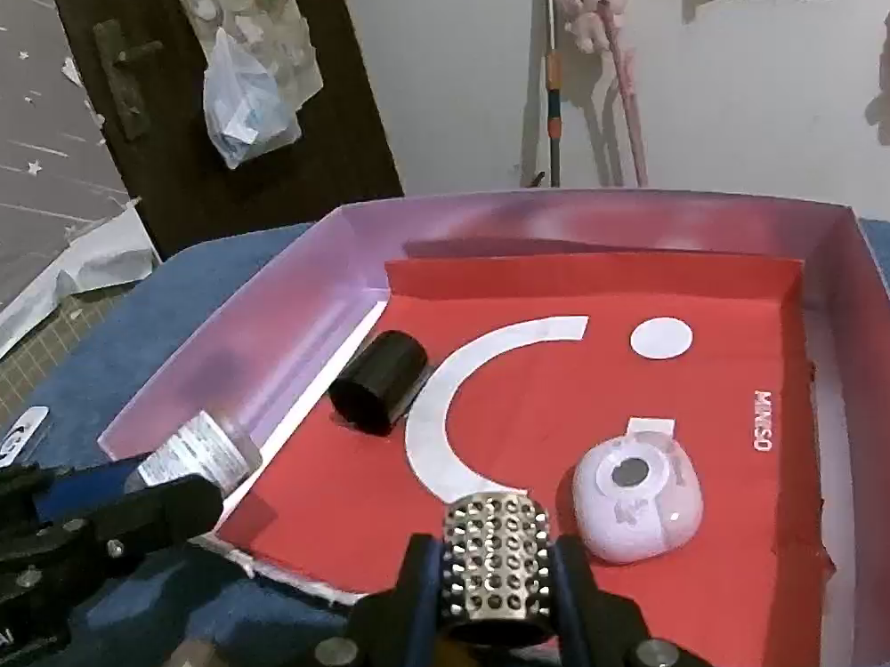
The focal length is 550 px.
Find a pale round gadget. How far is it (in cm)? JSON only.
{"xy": [636, 493], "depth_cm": 18.1}
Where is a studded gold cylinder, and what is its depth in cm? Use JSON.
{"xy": [493, 533], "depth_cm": 11.4}
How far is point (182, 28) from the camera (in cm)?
76.7
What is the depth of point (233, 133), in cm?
88.9
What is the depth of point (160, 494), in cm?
13.6
